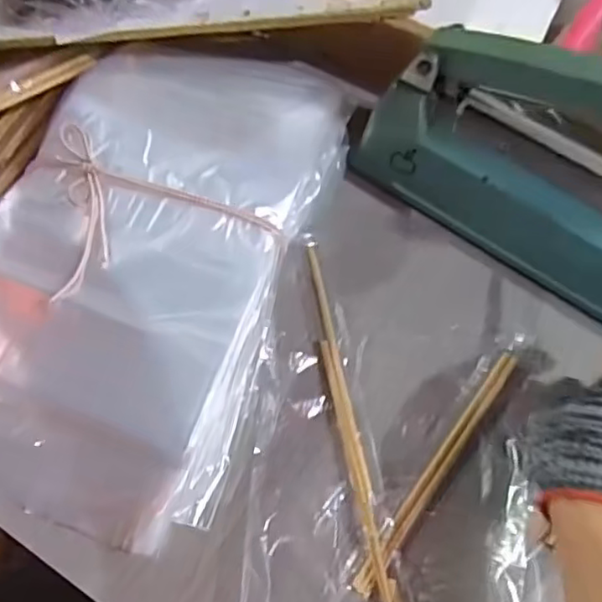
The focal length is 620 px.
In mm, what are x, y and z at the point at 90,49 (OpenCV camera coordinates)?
(-180, -213, 527)

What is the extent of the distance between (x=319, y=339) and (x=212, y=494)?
14.6 cm

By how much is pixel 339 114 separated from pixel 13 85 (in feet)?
0.853

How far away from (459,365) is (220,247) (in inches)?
7.72

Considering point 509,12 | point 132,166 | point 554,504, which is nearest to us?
point 554,504

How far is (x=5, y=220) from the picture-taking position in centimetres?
43.1

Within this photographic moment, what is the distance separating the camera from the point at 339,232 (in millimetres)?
523

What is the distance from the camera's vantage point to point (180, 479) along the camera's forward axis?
0.369m

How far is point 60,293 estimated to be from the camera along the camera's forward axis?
405 mm

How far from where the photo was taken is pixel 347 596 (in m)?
0.382

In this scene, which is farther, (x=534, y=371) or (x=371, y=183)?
(x=371, y=183)

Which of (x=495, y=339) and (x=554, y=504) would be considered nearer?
(x=554, y=504)

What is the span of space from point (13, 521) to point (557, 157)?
45.5 cm

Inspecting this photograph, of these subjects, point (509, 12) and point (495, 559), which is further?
point (509, 12)

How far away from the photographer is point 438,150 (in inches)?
19.66

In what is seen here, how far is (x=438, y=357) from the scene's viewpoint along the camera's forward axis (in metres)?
0.478

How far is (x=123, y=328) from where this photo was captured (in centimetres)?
40.4

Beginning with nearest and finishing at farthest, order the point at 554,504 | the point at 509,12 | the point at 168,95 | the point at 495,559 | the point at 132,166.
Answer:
the point at 554,504, the point at 495,559, the point at 132,166, the point at 168,95, the point at 509,12

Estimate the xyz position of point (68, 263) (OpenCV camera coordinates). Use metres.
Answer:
(-0.163, -0.026, 0.418)

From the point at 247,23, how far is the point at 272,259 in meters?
0.216

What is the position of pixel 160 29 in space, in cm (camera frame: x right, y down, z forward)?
(-11.8, -22.4, 52.3)

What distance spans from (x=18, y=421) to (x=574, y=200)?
0.415 meters

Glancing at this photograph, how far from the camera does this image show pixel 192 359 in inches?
15.60
